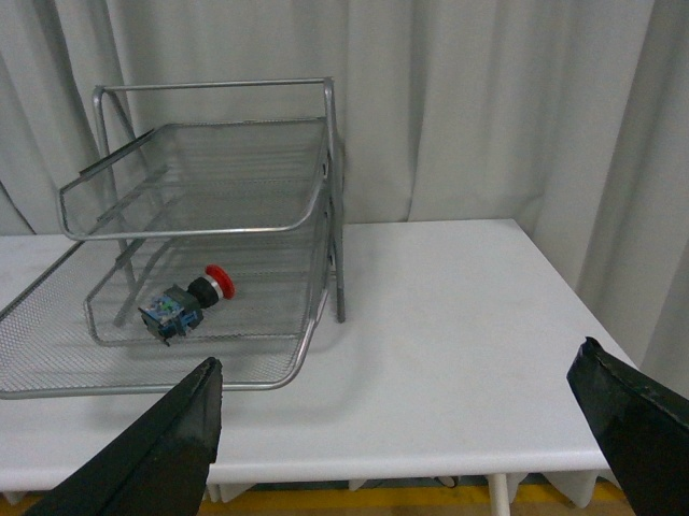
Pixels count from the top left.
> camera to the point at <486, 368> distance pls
It's 45.8 cm away.
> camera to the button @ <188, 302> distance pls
It's 37.0 cm away.
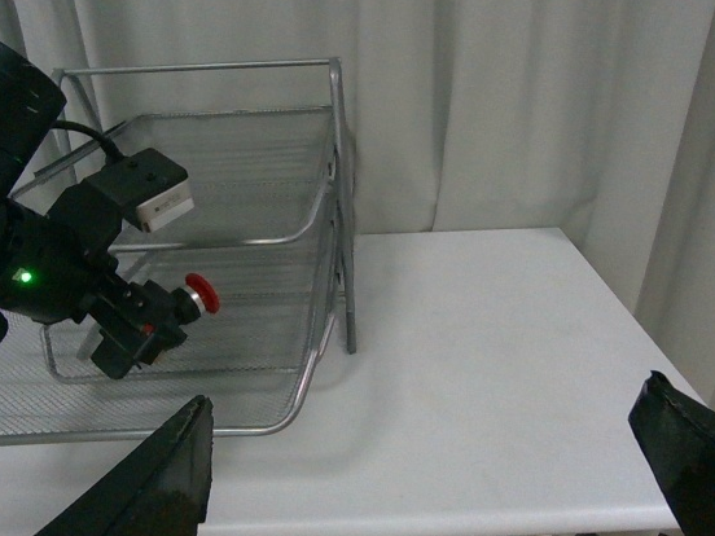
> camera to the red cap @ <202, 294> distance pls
It's 37.3 cm away.
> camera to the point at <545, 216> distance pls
It's 75.6 cm away.
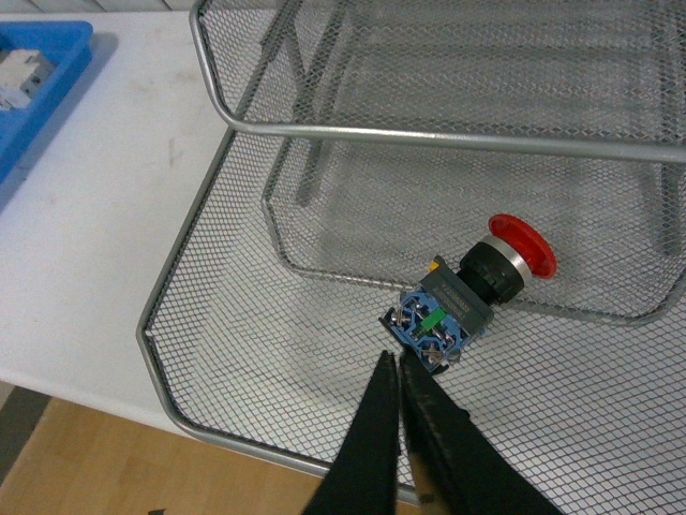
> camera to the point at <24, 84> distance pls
It's 48.8 cm away.
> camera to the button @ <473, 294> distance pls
It's 18.4 cm away.
